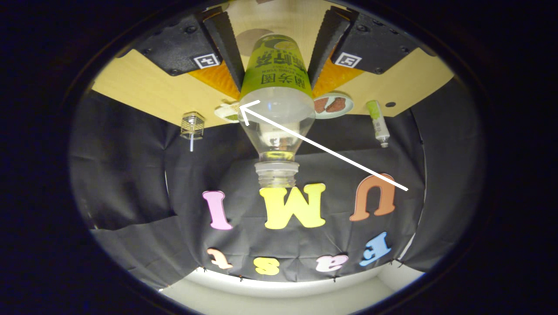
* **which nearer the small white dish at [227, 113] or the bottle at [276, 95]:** the bottle
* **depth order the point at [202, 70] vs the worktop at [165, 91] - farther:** the worktop at [165, 91]
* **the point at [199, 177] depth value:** 755 mm
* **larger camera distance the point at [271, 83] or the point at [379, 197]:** the point at [379, 197]
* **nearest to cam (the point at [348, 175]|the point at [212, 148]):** the point at [348, 175]
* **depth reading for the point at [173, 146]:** 794 mm
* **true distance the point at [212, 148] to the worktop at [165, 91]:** 509 mm
